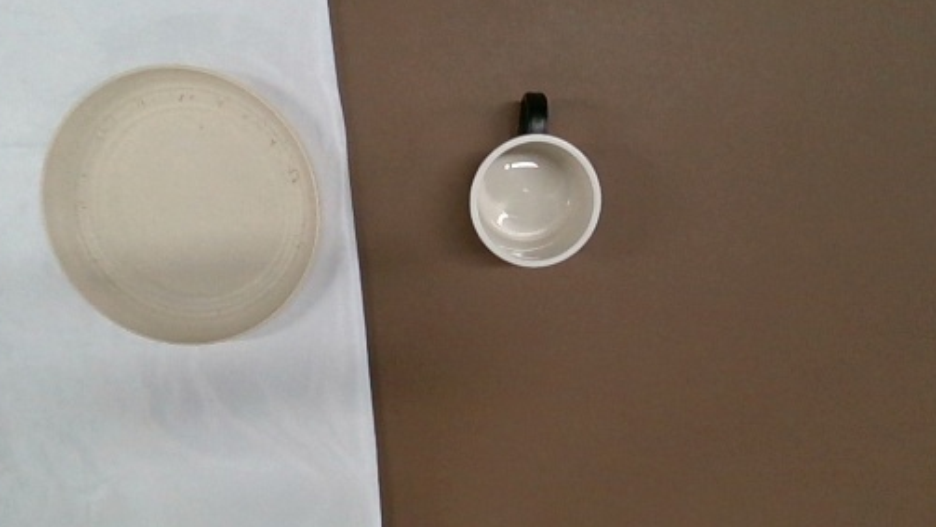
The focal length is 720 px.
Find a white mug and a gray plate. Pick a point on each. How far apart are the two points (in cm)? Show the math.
White mug: pixel (536, 200), depth ≈ 59.5 cm
Gray plate: pixel (181, 203), depth ≈ 59.3 cm
Gap across the image ≈ 29.3 cm
Depth gap = 59.5 - 59.3 = 0.2 cm
Distance = √(gap across the image² + depth gap²) = √(29.3² + 0.2²) = 29.3 cm
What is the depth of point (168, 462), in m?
0.646
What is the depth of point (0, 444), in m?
0.644
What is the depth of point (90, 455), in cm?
64.6
